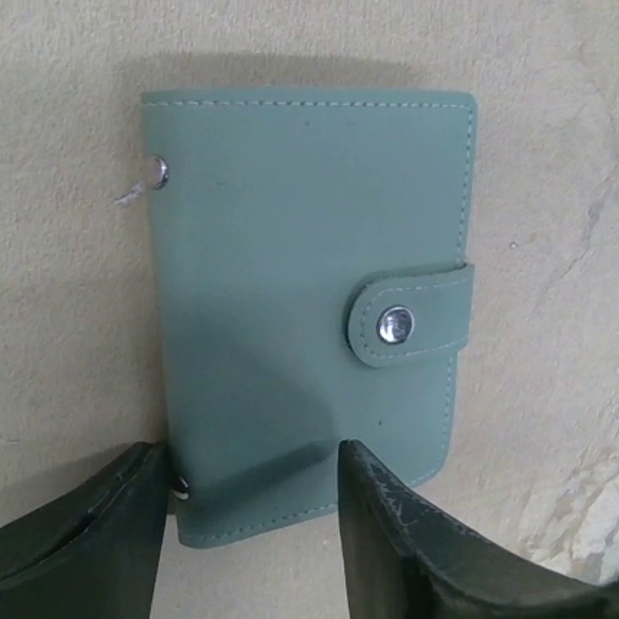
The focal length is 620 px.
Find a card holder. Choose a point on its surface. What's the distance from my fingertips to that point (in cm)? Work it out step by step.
Where the fingertips would meet: at (250, 456), depth ≈ 14.8 cm
Card holder: at (310, 205), depth ≈ 13.3 cm
Forward = object depth - fingertip depth = 13.3 - 14.8 = -1.5 cm
Right of the fingertips ≈ 1.4 cm
Down from the fingertips ≈ -5.6 cm
Distance = sqrt(forward^2 + right^2 + down^2) = sqrt((-1.5)^2 + 1.4^2 + (-5.6)^2) = 6.0 cm
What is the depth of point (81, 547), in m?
0.082
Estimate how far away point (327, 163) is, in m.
0.131
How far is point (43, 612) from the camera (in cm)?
6.9
